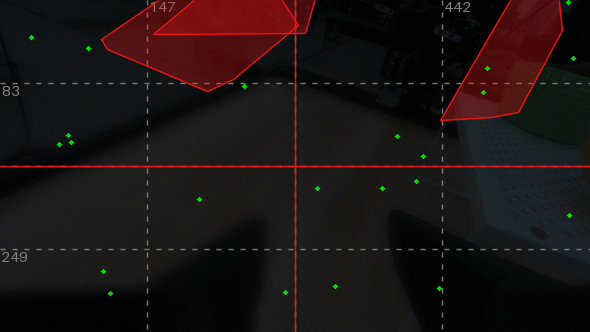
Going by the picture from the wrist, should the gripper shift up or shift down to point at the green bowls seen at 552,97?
Should be up.
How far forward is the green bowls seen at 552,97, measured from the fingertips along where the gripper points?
Roughly 24.0 centimetres ahead of the tips.
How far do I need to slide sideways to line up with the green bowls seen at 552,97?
Maybe 27.2 centimetres to the right.
